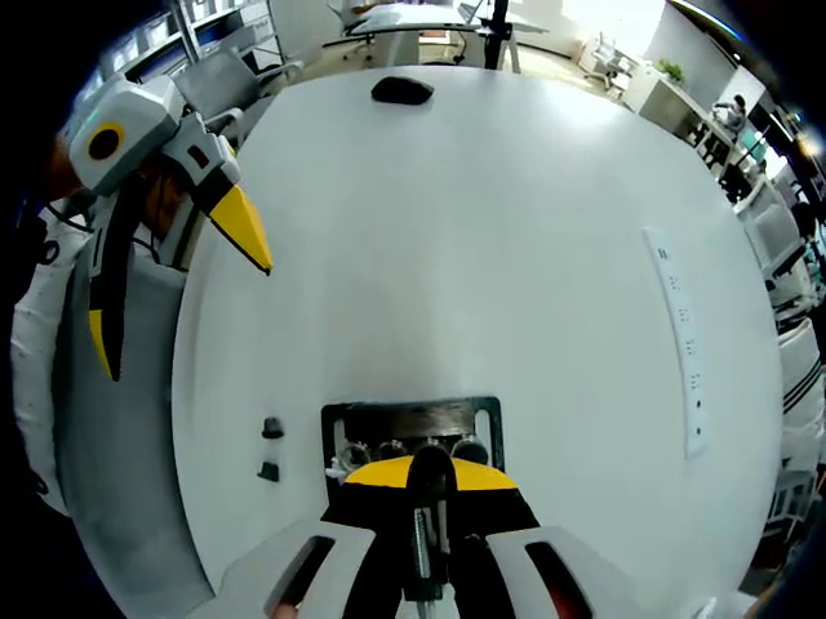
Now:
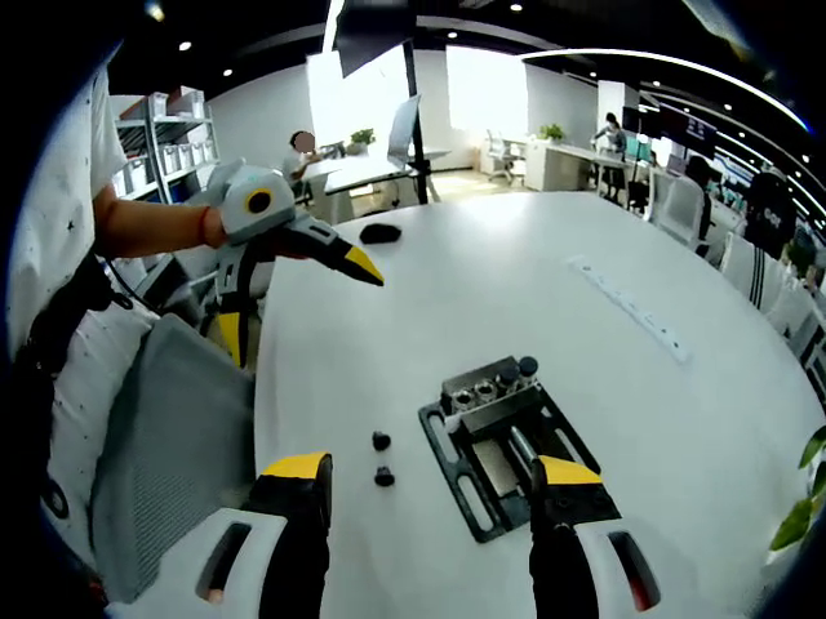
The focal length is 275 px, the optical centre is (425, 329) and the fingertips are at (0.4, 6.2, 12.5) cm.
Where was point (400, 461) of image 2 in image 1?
[290, 459]
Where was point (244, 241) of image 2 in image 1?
[115, 188]
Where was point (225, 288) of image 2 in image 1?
[93, 268]
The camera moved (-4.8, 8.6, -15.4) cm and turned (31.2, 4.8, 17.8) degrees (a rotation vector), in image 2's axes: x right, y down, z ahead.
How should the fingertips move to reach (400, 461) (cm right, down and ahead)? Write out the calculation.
Same point in image 1: (290, 459)
Lens distortion: too large to triangulate
Depth by eye ≈ 24.5 cm
Right of the camera ≈ -2.4 cm
Down from the camera ≈ 12.8 cm
Offset = (right, down, depth) − fingertips = (-2.4, 12.8, 24.5) − (0.4, 6.2, 12.5) = (-2.8, 6.6, 12.0) cm
Between the fingers? no
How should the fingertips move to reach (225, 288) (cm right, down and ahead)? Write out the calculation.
Same point in image 1: (93, 268)
Lens distortion: too large to triangulate
Depth by eye ≈ 20.3 cm
Right of the camera ≈ -18.5 cm
Down from the camera ≈ -3.9 cm
Offset = (right, down, depth) − fingertips = (-18.5, -3.9, 20.3) − (0.4, 6.2, 12.5) = (-18.9, -10.1, 7.8) cm
Between the fingers? no
